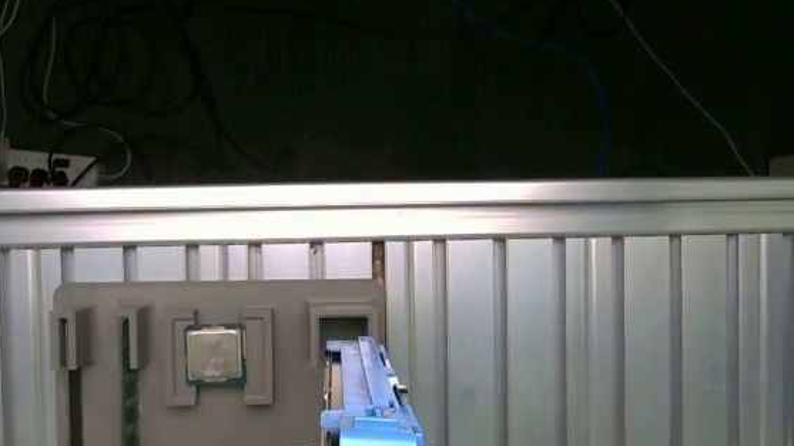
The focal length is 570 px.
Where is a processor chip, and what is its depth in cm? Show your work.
Location: (215, 359)
Opposite edges: (187, 354), (243, 354)
Size in pixels = 243 - 187 = 56 px
Physical size ≈ 3.4 cm
Depth = focal length * physical size / size in pixels = 570 * 3.4 / 56 = 34.6 cm
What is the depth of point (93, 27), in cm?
117.1
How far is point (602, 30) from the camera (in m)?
1.206
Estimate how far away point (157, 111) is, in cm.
117.7
